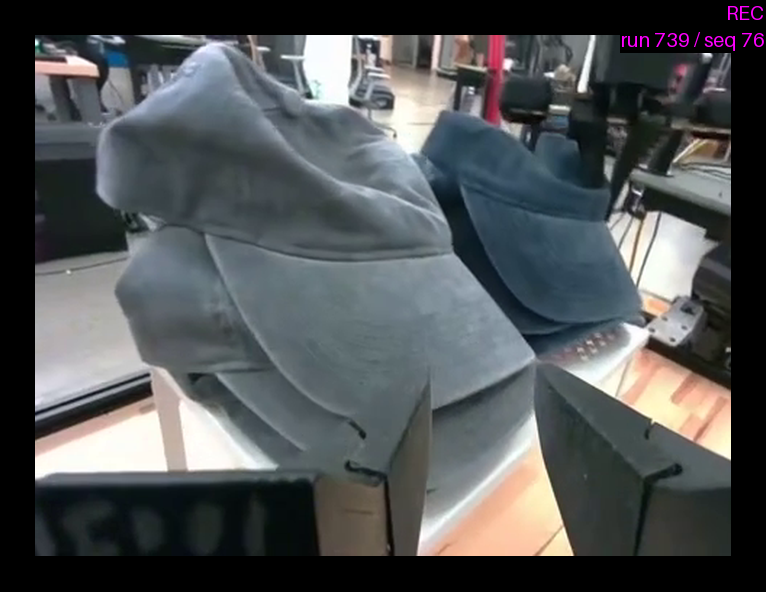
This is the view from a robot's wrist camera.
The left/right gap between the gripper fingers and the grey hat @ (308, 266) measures 7.0 cm to the left.
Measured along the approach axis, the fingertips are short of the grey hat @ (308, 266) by 10.5 cm.
